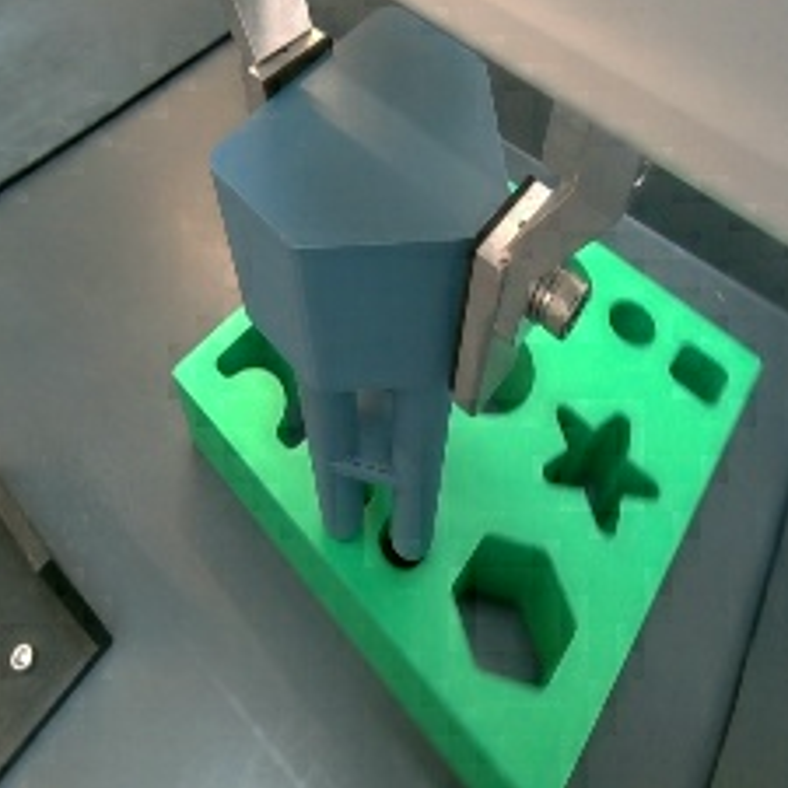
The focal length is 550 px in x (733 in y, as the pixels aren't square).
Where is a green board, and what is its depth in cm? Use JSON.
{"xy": [565, 509], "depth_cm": 25.2}
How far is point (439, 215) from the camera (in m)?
0.114
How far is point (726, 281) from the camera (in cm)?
39.2
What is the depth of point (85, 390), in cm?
33.7
